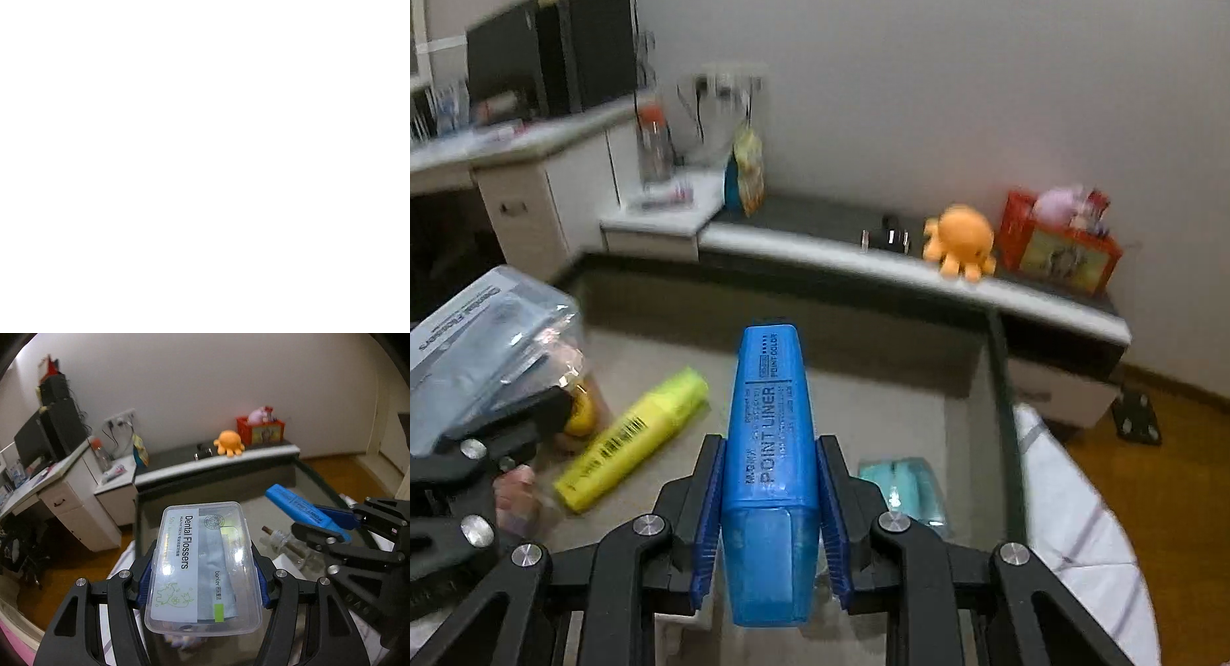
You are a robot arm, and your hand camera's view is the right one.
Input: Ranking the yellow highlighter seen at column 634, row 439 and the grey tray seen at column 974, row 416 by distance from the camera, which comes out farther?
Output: The grey tray
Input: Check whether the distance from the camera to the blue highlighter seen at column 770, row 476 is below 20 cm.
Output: Yes
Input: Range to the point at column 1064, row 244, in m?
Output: 0.902 m
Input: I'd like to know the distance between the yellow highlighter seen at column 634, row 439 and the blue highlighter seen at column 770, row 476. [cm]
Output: 12.1 cm
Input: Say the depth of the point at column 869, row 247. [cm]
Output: 96.9 cm
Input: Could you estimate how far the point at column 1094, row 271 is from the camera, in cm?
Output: 91.6 cm
